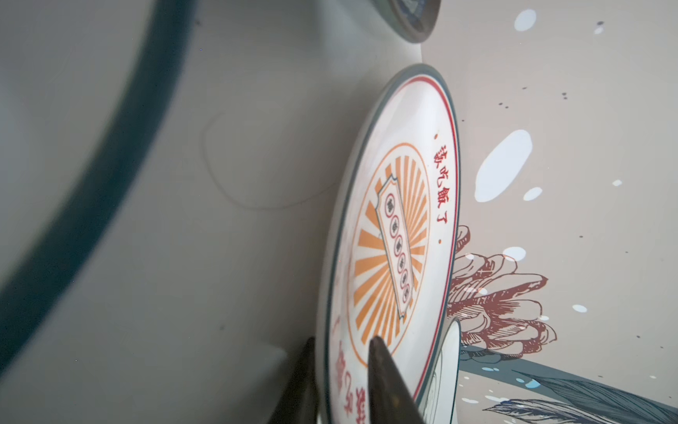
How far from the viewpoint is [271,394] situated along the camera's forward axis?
8.5 centimetres

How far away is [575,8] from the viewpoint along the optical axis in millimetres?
129

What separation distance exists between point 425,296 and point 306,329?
11.7cm

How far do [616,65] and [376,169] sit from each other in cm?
15.0

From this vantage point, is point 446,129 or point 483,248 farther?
point 483,248

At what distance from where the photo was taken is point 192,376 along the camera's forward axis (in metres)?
0.06

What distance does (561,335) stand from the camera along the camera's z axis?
28.7cm

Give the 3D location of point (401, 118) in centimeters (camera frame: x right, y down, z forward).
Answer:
(2.8, -4.0, 11.6)

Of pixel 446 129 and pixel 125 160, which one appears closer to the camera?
pixel 125 160

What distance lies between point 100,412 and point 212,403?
24 millimetres

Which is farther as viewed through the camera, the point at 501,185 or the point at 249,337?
the point at 501,185

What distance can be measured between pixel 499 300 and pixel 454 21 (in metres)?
0.27

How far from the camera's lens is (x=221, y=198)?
6.2cm

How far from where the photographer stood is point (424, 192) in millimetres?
155

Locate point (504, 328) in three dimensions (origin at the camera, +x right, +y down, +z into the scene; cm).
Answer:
(20.3, 13.2, 32.4)

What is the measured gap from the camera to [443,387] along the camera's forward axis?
0.30 meters

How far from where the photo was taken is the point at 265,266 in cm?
7.7

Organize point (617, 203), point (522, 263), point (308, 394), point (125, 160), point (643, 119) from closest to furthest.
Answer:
point (125, 160), point (308, 394), point (643, 119), point (617, 203), point (522, 263)

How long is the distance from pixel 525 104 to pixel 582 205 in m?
0.09

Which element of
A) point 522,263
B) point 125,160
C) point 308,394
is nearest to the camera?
point 125,160

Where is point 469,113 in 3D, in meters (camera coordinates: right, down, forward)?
(0.094, -0.066, 0.184)

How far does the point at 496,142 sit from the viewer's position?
0.619ft
